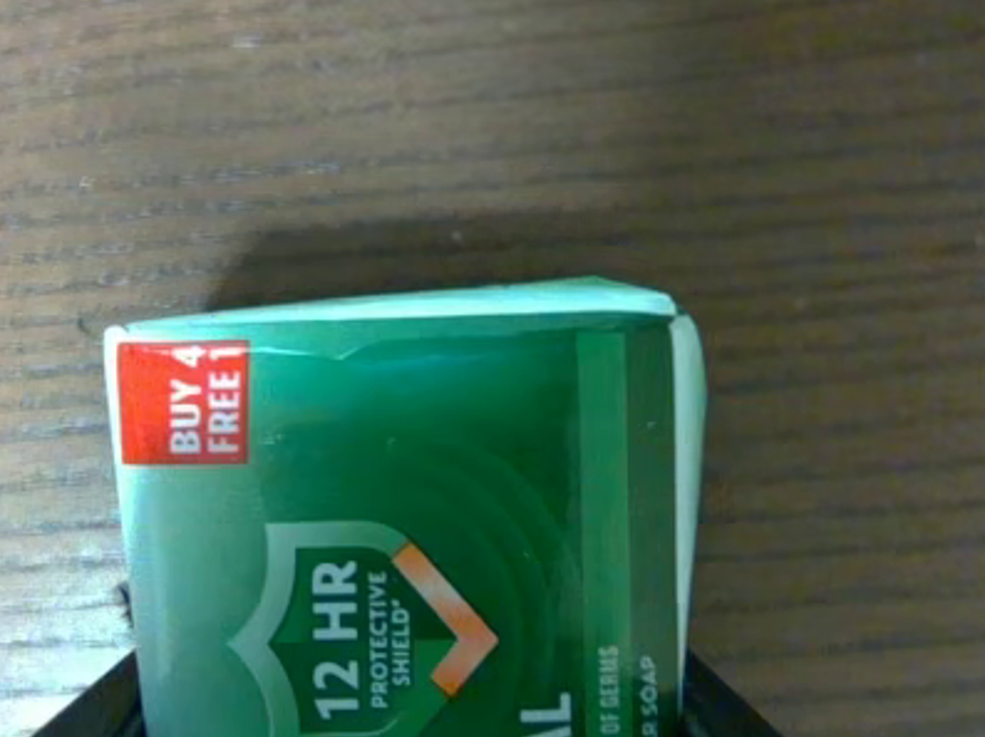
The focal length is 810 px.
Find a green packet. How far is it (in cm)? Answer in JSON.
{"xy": [410, 460], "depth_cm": 6.8}
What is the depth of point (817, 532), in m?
0.10
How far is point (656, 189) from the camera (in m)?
0.10
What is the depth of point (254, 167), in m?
0.10
